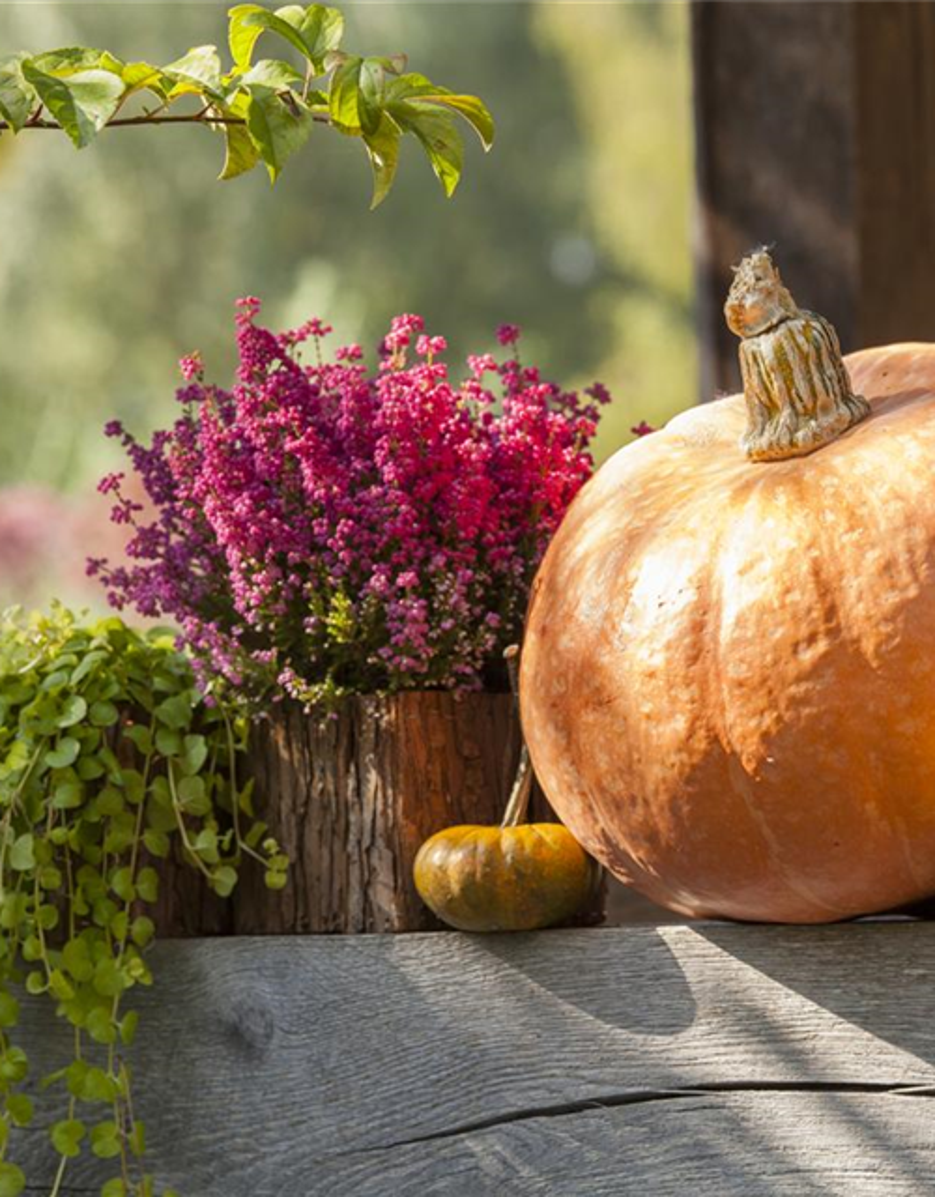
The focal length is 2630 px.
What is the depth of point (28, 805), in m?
1.262
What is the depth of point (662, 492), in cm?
113.4
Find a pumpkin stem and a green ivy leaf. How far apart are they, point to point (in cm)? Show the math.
Pumpkin stem: at (788, 367), depth ~ 110.5 cm
Green ivy leaf: at (442, 98), depth ~ 107.2 cm
Gap across the image ~ 18.0 cm
Depth gap = 110.5 - 107.2 = 3.3 cm
Distance = sqrt(gap across the image**2 + depth gap**2) = sqrt(18.0**2 + 3.3**2) = 18.3 cm
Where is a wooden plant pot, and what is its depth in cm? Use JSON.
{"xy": [374, 807], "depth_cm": 124.0}
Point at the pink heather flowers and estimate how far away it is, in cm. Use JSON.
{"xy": [350, 513], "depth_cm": 122.9}
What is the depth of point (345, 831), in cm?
125.0
